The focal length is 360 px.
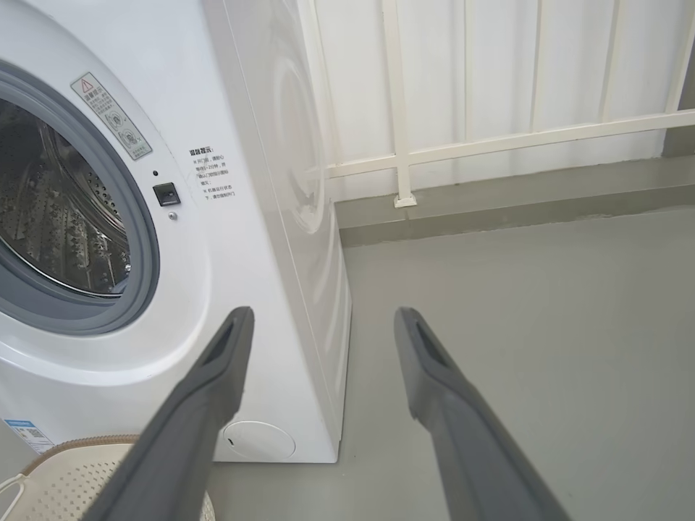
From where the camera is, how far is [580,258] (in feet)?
2.805

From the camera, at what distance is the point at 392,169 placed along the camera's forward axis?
1.105 metres

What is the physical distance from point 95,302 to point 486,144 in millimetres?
996

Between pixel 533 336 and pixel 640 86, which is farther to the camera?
pixel 640 86

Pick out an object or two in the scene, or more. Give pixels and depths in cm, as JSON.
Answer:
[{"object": "white railing", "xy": [502, 144], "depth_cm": 101.4}, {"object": "low kerb", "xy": [538, 195], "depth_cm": 101.6}]

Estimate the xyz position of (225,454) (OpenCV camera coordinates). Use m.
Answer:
(-0.183, 0.293, 0.517)

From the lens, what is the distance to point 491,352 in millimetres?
665

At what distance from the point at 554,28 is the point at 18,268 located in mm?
1246

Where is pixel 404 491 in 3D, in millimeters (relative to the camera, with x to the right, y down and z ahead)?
(76, 311, 482)

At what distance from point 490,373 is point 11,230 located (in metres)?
0.817

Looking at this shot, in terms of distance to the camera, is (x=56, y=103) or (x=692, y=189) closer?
(x=56, y=103)

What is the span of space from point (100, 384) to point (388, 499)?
1.368 feet

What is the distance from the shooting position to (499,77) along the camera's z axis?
3.155 ft

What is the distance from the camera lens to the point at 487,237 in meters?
0.994

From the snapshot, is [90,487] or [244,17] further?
[90,487]

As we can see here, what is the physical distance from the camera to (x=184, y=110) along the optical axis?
271mm

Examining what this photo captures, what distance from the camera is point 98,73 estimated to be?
0.908 ft

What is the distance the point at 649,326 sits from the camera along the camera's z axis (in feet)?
2.146
